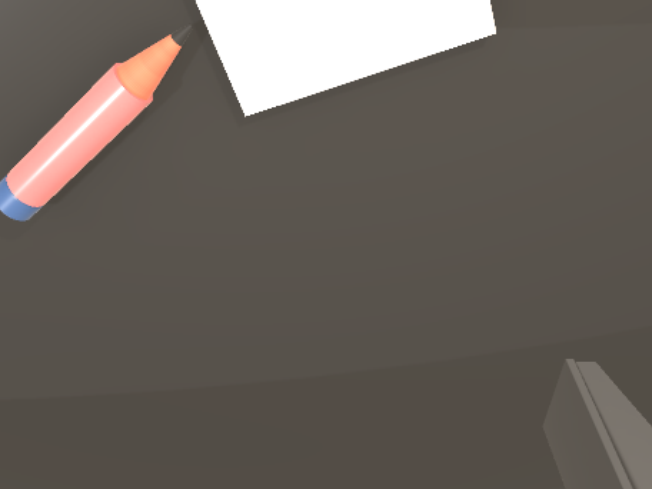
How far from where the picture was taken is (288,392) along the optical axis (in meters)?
0.355

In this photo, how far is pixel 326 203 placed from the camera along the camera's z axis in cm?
29.1

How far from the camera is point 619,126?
27.5 centimetres

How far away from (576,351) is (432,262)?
0.299 feet

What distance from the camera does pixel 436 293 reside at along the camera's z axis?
0.321 metres

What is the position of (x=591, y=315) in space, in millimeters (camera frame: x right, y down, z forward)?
(121, 32, 331)

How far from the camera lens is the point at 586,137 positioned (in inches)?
10.93

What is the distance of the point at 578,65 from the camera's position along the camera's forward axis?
260mm

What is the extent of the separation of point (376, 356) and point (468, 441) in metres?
0.081

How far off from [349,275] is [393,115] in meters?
0.078

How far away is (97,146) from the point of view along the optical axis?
25.5 centimetres

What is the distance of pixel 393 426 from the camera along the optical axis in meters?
0.372

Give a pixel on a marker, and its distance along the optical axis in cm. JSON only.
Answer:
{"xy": [86, 129], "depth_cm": 24.8}

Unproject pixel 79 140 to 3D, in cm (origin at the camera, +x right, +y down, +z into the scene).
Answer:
(-8.9, -3.7, 25.1)
